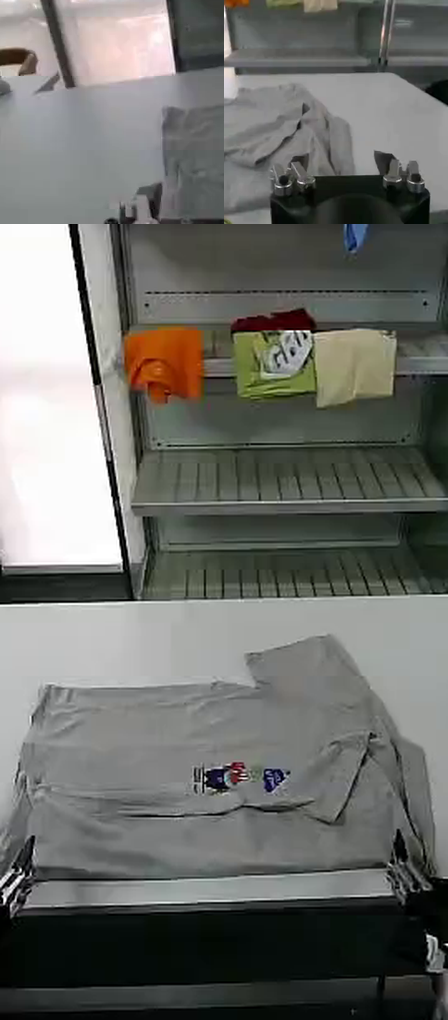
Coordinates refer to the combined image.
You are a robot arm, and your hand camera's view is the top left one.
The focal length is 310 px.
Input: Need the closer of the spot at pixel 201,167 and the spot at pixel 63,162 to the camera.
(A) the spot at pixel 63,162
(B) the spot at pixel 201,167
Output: B
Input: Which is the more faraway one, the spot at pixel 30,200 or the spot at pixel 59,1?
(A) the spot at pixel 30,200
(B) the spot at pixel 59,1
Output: B
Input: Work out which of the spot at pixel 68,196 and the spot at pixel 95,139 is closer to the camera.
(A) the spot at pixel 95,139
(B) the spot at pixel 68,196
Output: B
